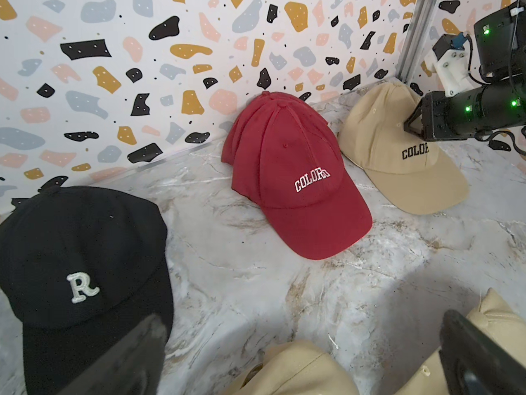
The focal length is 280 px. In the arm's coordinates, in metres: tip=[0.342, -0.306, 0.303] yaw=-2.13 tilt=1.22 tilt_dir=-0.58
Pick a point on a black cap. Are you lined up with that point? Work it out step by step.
Black cap: pixel (78, 246)
Going straight down, the gripper lands: below the image
Gap right in the image ≈ -0.246 m
Gap up in the image ≈ 0.129 m
Image right, in the arm's axes = (cos(yaw), sin(yaw)) = (cos(-2.13), sin(-2.13)) = (-0.531, -0.848)
Image up, in the arm's axes = (-sin(yaw), cos(yaw)) = (0.848, -0.531)
Move = gap right × image right + gap up × image up = -0.246 × (-0.531, -0.848) + 0.129 × (0.848, -0.531) = (0.240, 0.140) m
New position = tip + move = (0.342, -0.306) + (0.240, 0.140) = (0.582, -0.166) m
Length of the move = √(0.240² + 0.140²) = 0.278 m
Lined up (within 0.02 m)? 0.278 ≥ 0.02, so no
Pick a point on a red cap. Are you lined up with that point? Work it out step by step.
Red cap: pixel (290, 172)
Going straight down, the gripper lands: below the image
Gap right in the image ≈ -0.005 m
Gap up in the image ≈ 0.255 m
Image right, in the arm's axes = (cos(yaw), sin(yaw)) = (cos(-2.13), sin(-2.13)) = (-0.531, -0.848)
Image up, in the arm's axes = (-sin(yaw), cos(yaw)) = (0.848, -0.531)
Move = gap right × image right + gap up × image up = -0.005 × (-0.531, -0.848) + 0.255 × (0.848, -0.531) = (0.219, -0.131) m
New position = tip + move = (0.342, -0.306) + (0.219, -0.131) = (0.561, -0.437) m
Length of the move = √(0.219² + (-0.131)²) = 0.255 m
Lined up (within 0.02 m)? 0.255 ≥ 0.02, so no
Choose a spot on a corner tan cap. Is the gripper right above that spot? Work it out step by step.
Corner tan cap: pixel (408, 167)
Going straight down, the gripper lands: below the image
Gap right in the image ≈ 0.207 m
Gap up in the image ≈ 0.311 m
Image right, in the arm's axes = (cos(yaw), sin(yaw)) = (cos(-2.13), sin(-2.13)) = (-0.531, -0.848)
Image up, in the arm's axes = (-sin(yaw), cos(yaw)) = (0.848, -0.531)
Move = gap right × image right + gap up × image up = 0.207 × (-0.531, -0.848) + 0.311 × (0.848, -0.531) = (0.154, -0.341) m
New position = tip + move = (0.342, -0.306) + (0.154, -0.341) = (0.496, -0.647) m
Length of the move = √(0.154² + (-0.341)²) = 0.374 m
Lined up (within 0.02 m)? 0.374 ≥ 0.02, so no
